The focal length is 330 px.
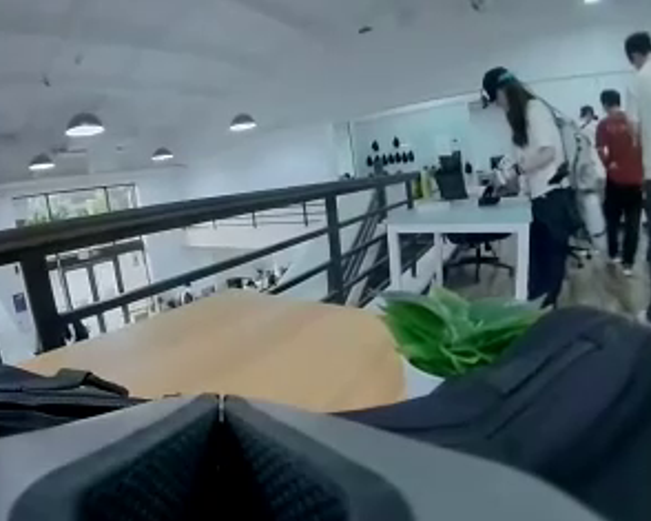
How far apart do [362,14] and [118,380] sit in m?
5.988

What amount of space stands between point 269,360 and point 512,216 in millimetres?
1747

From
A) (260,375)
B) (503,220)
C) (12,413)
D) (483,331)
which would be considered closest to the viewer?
(12,413)

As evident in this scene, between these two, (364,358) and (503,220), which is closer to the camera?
(364,358)

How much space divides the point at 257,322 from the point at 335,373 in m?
0.260

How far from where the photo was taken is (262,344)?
58.0cm

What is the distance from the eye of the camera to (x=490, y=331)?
0.277 metres

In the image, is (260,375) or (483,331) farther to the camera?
(260,375)

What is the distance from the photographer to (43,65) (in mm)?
3151

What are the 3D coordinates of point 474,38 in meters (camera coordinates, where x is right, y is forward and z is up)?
(2.641, 4.924, 3.476)

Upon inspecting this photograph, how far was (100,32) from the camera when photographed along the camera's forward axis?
317.5cm

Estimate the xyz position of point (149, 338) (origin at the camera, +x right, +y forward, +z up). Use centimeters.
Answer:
(-35.5, 61.9, -16.9)

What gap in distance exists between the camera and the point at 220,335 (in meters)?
0.623

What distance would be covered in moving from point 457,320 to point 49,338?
849 millimetres

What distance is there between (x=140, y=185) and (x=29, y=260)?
603.9 cm

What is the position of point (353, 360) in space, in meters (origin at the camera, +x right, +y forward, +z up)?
(0.045, 0.511, -0.149)

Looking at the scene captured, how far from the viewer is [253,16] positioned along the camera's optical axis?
4146mm

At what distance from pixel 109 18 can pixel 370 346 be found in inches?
195.16

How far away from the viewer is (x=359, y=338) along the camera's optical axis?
0.586 meters

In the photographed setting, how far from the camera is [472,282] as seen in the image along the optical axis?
3.119 m

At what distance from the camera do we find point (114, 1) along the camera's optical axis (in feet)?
9.102

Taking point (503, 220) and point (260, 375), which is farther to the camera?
point (503, 220)

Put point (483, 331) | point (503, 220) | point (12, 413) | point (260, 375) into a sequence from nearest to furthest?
1. point (12, 413)
2. point (483, 331)
3. point (260, 375)
4. point (503, 220)
